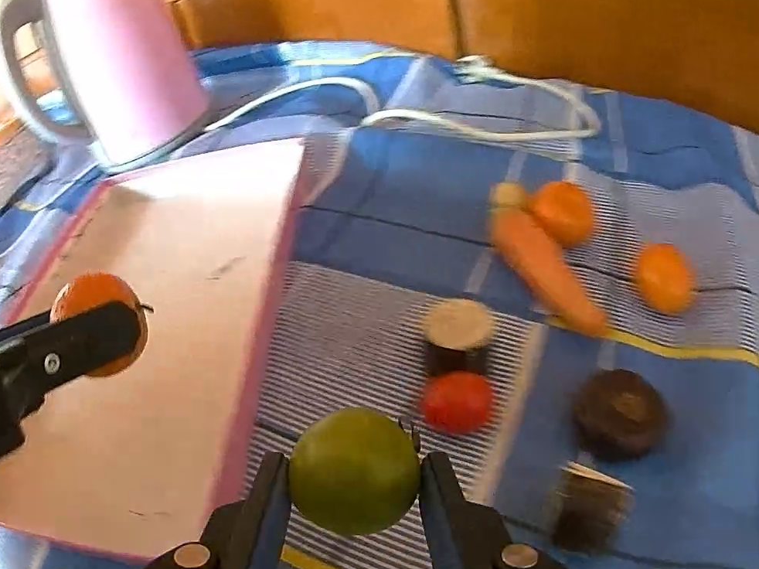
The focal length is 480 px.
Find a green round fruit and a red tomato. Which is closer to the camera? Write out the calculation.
Green round fruit: at (353, 469), depth: about 10.7 cm
Red tomato: at (457, 402), depth: about 18.7 cm
Comparison: 10.7 < 18.7
Closer to the camera: green round fruit
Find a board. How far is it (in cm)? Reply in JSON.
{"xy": [185, 356], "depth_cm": 24.9}
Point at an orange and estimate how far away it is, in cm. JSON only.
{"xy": [96, 293], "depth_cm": 15.1}
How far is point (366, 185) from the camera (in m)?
0.33
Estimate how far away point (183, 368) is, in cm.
24.3
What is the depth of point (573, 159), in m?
0.31
